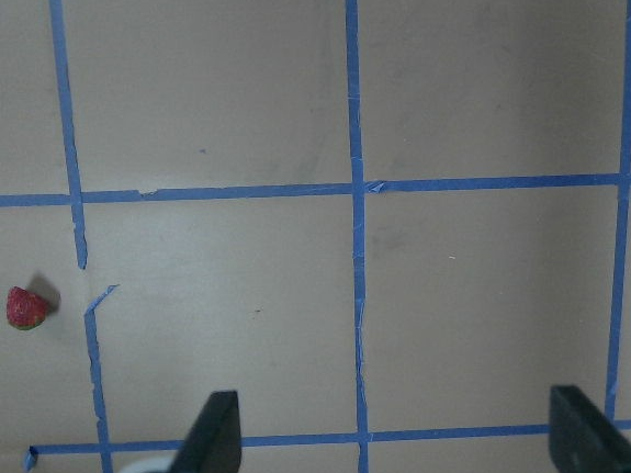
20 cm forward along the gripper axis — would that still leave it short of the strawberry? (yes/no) yes
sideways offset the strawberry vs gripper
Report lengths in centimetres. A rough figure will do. 29 cm to the left
